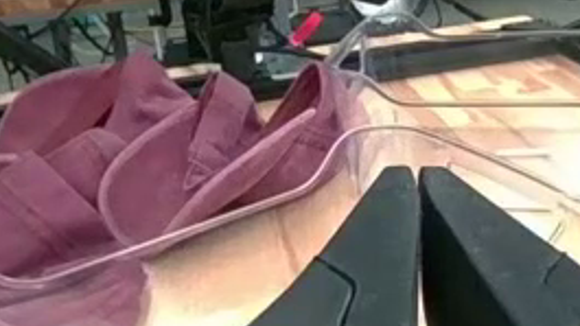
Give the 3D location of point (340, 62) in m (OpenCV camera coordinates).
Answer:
(0.038, -0.076, 0.526)

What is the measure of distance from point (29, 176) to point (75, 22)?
134.6 cm

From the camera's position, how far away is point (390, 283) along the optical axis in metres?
0.070

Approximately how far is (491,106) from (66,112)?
1.322 ft

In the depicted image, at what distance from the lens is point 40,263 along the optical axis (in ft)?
1.612

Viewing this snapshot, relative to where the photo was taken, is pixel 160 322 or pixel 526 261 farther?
pixel 160 322

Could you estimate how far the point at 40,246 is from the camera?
49.2 cm

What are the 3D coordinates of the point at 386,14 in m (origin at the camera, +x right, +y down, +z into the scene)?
(0.083, -0.127, 0.594)

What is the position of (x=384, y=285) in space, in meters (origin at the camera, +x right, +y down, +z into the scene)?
(0.009, 0.012, 0.070)

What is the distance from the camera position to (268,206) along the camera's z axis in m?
0.531

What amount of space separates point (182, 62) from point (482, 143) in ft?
1.401

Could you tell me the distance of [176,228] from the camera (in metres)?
0.499

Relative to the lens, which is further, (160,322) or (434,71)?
(434,71)

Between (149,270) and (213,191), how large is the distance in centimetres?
6.6

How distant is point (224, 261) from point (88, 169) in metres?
0.144

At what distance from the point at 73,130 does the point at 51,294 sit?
249 millimetres

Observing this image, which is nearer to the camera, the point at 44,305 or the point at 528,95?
the point at 44,305

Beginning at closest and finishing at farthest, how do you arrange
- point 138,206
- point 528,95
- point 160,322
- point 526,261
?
point 526,261
point 160,322
point 138,206
point 528,95

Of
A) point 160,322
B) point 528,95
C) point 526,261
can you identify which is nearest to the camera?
point 526,261

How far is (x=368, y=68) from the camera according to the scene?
0.792 metres

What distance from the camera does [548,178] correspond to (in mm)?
517

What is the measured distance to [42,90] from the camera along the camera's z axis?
706 millimetres

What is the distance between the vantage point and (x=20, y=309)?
1.502ft
